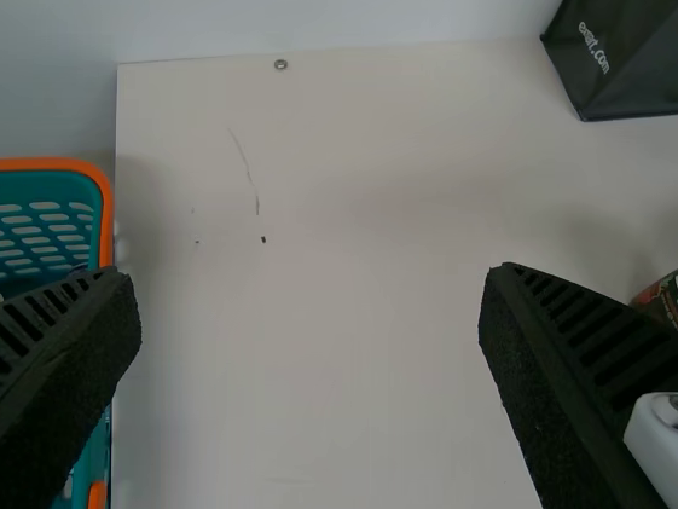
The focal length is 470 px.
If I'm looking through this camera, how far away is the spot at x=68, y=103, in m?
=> 0.520 m
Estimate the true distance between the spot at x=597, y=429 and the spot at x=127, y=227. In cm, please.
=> 41.8 cm
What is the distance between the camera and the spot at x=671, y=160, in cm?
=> 49.5 cm
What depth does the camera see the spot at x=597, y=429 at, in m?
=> 0.069 m
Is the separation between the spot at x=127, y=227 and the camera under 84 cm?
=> Yep
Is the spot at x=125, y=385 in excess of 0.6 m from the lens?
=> Nope
